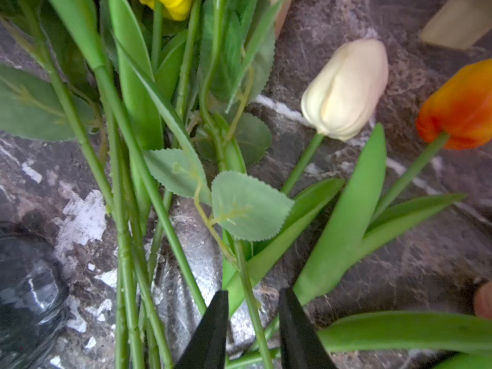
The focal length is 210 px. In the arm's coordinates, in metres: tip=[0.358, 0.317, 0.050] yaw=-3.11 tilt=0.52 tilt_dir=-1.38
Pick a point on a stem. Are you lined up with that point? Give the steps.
Stem: pixel (396, 192)
Spot straight below the gripper: (252, 292)
Offset right in the image ≈ 0.077 m
Offset up in the image ≈ 0.049 m
Image right, in the arm's axes = (cos(yaw), sin(yaw)) = (cos(-3.11), sin(-3.11)) = (-1.000, -0.032)
Image up, in the arm's axes = (-sin(yaw), cos(yaw)) = (0.032, -1.000)
Move = offset right · image right + offset up · image up = 0.077 · (-1.000, -0.032) + 0.049 · (0.032, -1.000) = (-0.075, -0.051) m
Target = tip + move = (0.358, 0.317) + (-0.075, -0.051) = (0.283, 0.266) m
Length of the move = √((-0.075)² + (-0.051)²) = 0.091 m
Lined up (within 0.02 m)? 0.091 ≥ 0.02, so no
